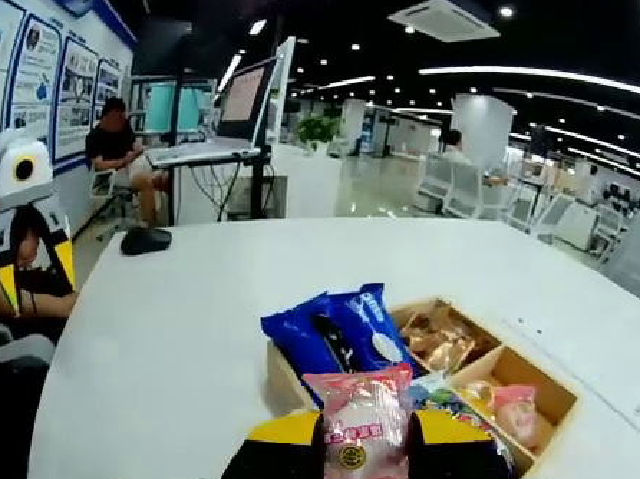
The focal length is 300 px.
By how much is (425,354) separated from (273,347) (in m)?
0.13

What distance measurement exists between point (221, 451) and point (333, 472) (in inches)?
5.47

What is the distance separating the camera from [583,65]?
7.147 feet

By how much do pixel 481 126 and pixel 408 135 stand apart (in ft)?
4.36

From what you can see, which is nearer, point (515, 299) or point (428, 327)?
point (428, 327)

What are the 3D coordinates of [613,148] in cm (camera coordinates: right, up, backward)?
(499.9, 188.5, -325.8)

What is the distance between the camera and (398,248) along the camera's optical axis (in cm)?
57.8

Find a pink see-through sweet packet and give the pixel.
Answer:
[365, 461]

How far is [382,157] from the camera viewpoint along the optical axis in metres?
4.89

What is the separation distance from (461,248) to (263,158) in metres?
0.60

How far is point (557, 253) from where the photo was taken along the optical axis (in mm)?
733

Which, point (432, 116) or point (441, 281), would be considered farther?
point (432, 116)

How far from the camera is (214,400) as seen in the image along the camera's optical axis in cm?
21.4

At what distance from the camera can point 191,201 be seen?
5.510 ft

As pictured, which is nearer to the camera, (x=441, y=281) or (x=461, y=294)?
(x=461, y=294)

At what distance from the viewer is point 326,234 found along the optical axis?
617 mm

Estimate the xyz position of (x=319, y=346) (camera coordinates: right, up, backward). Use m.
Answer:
(-0.002, -0.073, -0.198)

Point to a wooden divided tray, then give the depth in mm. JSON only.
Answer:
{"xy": [553, 393], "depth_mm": 184}

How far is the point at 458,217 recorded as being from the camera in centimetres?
263.4
